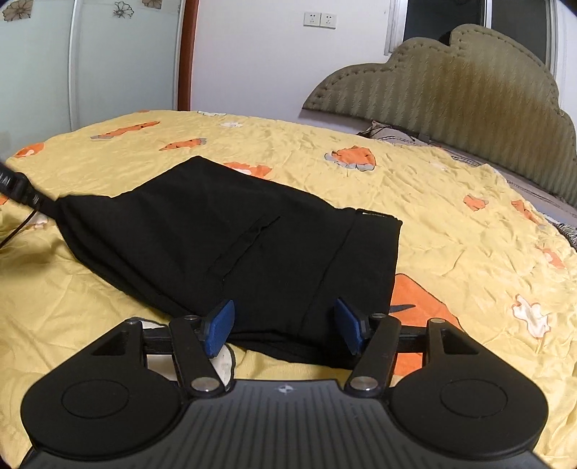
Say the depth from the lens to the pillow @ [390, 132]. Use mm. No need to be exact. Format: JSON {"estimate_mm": 1043}
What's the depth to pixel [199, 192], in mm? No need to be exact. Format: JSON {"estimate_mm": 244}
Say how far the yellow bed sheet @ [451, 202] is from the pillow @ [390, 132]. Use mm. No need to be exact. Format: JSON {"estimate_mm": 801}
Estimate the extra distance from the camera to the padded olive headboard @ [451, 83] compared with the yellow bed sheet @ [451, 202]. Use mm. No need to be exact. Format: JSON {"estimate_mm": 601}
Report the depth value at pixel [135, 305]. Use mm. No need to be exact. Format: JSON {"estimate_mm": 156}
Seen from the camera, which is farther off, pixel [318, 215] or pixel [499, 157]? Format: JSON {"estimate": "pixel [499, 157]"}
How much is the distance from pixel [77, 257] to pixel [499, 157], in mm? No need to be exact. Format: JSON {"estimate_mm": 1701}
